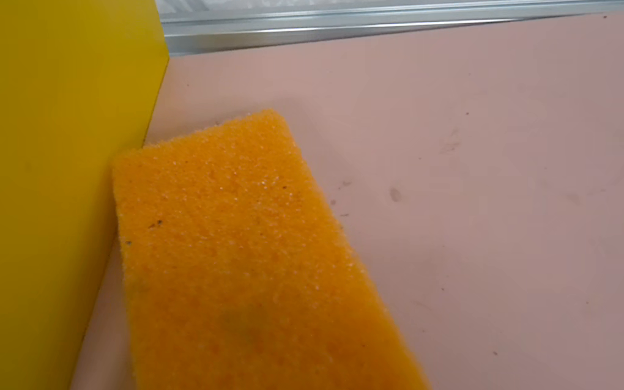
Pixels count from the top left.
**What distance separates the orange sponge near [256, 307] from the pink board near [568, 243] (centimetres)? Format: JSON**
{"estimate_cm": 10.4}

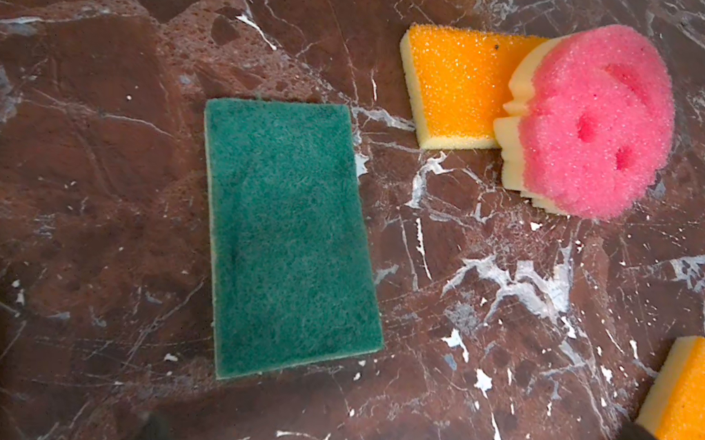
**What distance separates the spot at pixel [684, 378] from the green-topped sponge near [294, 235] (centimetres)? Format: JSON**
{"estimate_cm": 23.1}

